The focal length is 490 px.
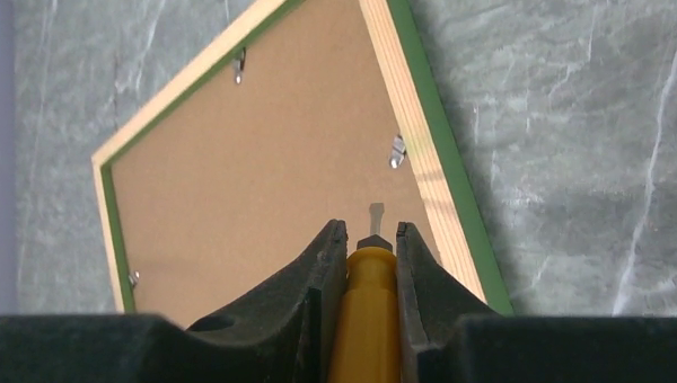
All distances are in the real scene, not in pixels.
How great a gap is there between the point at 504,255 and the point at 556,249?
2.4 centimetres

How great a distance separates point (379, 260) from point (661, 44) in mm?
135

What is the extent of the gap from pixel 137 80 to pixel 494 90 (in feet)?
1.095

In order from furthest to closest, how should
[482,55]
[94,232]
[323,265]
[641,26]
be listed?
[94,232] > [482,55] > [641,26] > [323,265]

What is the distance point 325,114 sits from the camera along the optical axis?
10.66 inches

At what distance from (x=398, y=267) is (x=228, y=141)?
24.8 centimetres

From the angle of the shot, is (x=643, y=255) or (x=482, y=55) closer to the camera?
(x=643, y=255)

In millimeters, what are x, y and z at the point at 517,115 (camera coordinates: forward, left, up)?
(205, -78, 33)

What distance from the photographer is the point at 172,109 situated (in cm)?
37.8

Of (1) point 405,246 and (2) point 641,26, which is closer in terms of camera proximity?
(1) point 405,246

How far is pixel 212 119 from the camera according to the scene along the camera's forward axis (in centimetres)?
34.4

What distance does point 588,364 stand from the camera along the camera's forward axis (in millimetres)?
30

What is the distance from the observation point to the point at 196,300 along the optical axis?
1.193ft

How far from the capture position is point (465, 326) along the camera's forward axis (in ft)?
0.107

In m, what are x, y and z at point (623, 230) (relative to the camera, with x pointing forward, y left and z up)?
(0.178, -0.110, -0.015)

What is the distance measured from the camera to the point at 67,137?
545 mm

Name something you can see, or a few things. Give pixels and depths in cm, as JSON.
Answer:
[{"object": "yellow-handled screwdriver", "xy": [361, 343], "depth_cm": 9.9}, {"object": "board", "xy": [254, 185], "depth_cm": 31.6}]

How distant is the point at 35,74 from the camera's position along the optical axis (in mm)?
605
